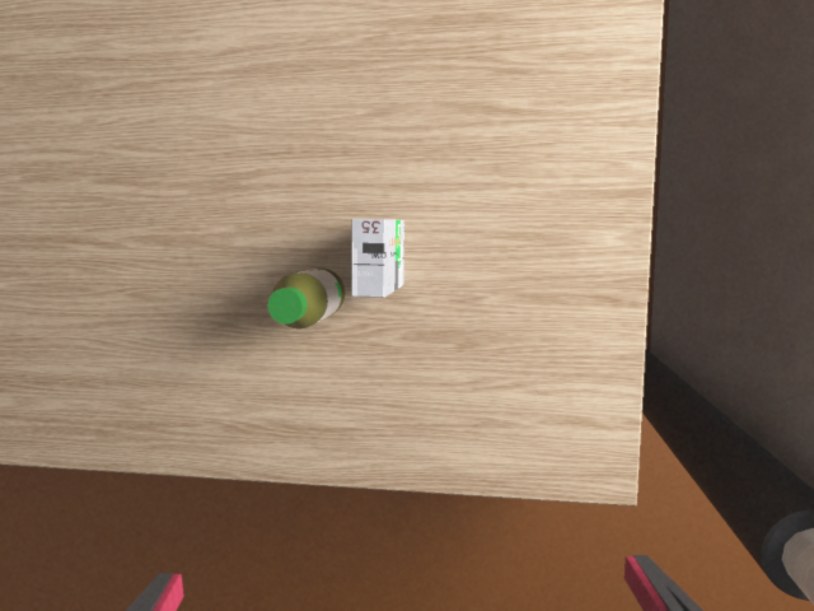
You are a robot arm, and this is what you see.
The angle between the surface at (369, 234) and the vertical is 90°.
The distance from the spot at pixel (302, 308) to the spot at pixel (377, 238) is 3 inches.
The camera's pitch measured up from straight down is 12°.
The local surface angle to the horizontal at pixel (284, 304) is 0°.
